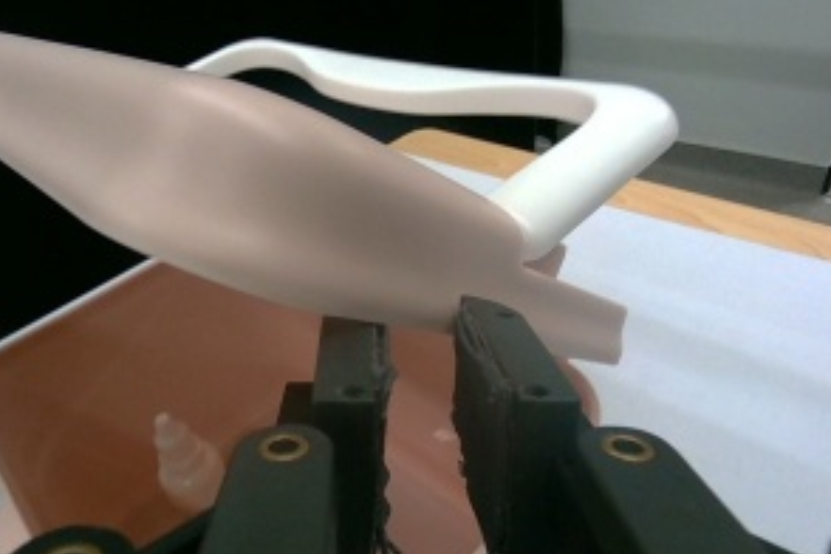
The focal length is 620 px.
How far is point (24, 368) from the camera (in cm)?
27.3
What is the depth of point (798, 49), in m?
1.371
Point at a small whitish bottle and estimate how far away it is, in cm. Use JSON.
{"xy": [190, 464], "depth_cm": 29.6}
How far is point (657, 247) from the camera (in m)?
0.444
